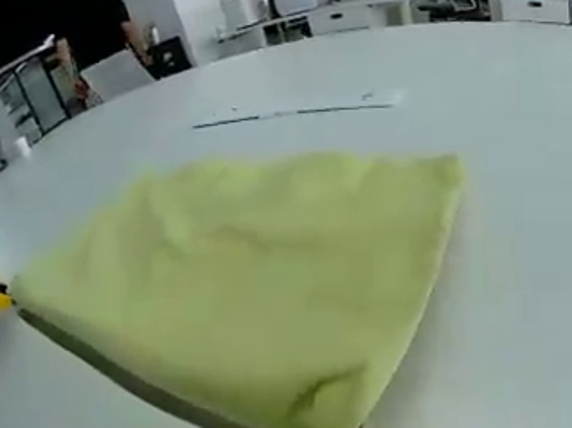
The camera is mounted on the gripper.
* **point (171,18) vs point (69,358) depth delta:** 222.9 cm
* **depth at point (54,380):** 19.5 cm
* **nearest to cam (point (430,365)|point (490,234)):** point (430,365)
* **closer: point (452,220) or point (324,29):** point (452,220)
* **distance between point (171,18) and point (69,358):** 279.9 cm
* **distance from point (490,234) to point (324,29):** 228.4 cm
